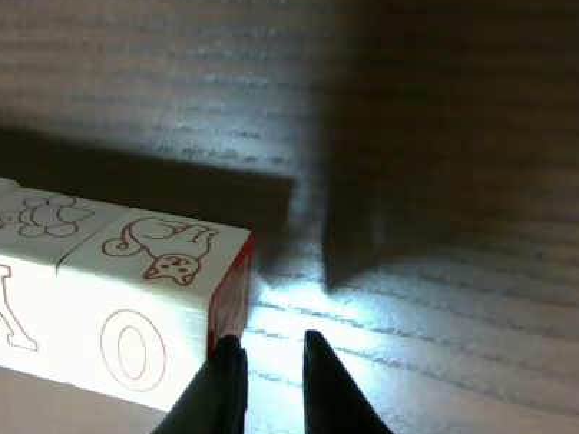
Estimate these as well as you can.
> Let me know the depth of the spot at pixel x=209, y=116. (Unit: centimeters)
About 9.7 centimeters.
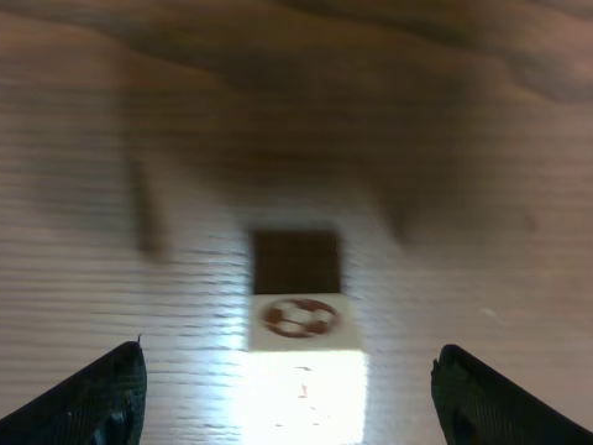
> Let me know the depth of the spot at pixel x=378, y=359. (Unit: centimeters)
About 13.5 centimeters.
